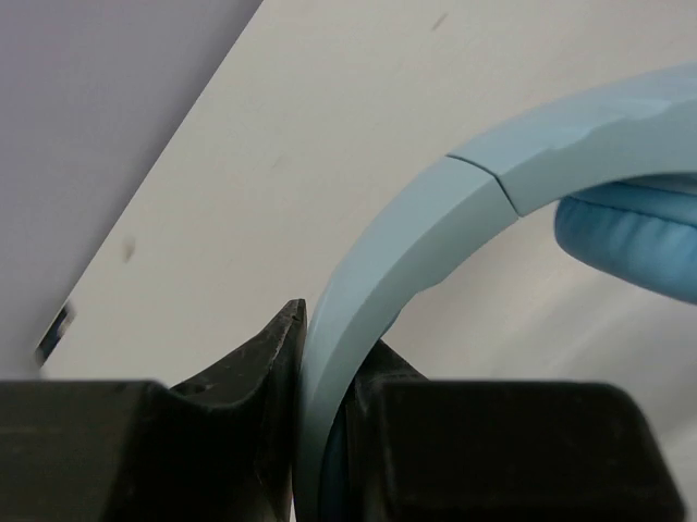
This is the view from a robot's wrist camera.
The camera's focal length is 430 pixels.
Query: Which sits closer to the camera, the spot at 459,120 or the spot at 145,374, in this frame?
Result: The spot at 459,120.
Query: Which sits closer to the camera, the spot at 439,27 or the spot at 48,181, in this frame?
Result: The spot at 439,27.
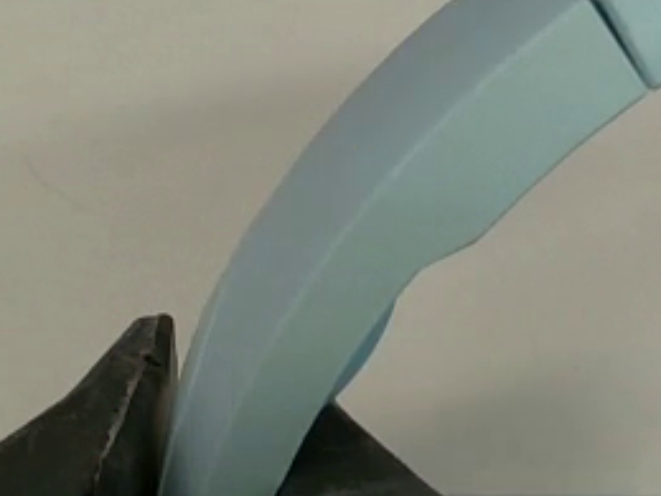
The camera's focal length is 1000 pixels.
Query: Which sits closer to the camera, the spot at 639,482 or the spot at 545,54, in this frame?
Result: The spot at 545,54.
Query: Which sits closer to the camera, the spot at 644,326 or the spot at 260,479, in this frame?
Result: The spot at 260,479.
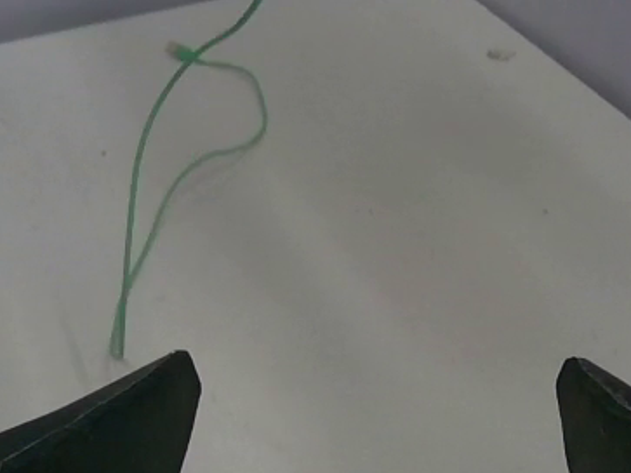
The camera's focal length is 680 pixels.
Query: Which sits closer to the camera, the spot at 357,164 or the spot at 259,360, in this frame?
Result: The spot at 259,360.
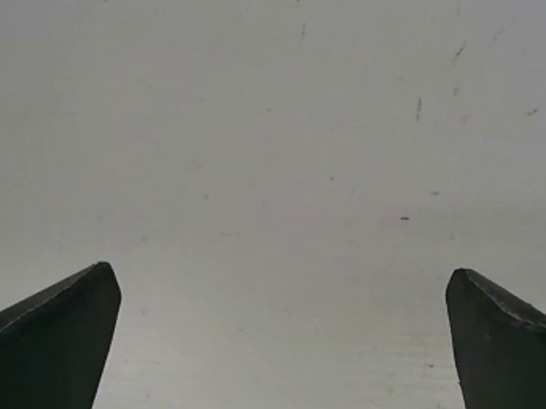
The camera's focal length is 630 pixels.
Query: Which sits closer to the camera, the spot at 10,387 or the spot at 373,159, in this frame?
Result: The spot at 10,387.
